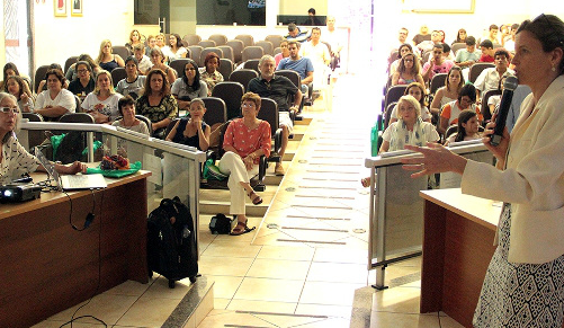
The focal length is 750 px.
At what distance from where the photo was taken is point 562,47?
217 centimetres

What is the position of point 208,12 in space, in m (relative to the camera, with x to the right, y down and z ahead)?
(-1.84, -3.80, 18.86)

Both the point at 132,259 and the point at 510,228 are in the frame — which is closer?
the point at 510,228

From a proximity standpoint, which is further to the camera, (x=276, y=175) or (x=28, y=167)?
(x=276, y=175)

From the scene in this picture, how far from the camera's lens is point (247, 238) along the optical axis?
20.8 feet

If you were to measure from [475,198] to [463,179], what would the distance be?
191 cm

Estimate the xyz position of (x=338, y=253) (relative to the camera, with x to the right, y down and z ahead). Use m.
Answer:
(0.45, 0.71, 5.95)

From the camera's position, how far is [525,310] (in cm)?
223

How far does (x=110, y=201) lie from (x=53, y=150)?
1.03 metres

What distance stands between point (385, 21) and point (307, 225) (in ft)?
43.0

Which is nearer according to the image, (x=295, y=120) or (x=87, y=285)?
(x=87, y=285)

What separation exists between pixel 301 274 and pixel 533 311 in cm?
333

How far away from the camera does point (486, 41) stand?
1162 cm

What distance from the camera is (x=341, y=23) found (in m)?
18.7

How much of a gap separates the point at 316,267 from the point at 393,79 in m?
4.19

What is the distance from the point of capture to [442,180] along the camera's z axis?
4.73 m

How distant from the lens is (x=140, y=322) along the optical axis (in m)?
4.22

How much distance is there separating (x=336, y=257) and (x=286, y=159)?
3.03 meters

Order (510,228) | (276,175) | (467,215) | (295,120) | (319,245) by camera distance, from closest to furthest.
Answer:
1. (510,228)
2. (467,215)
3. (319,245)
4. (276,175)
5. (295,120)

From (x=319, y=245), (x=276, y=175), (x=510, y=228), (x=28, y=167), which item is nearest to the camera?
(x=510, y=228)

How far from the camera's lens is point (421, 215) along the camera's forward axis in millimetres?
4757

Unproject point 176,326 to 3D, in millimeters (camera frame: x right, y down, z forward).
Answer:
(-589, 902, 4175)

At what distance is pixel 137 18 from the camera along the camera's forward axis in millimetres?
17901
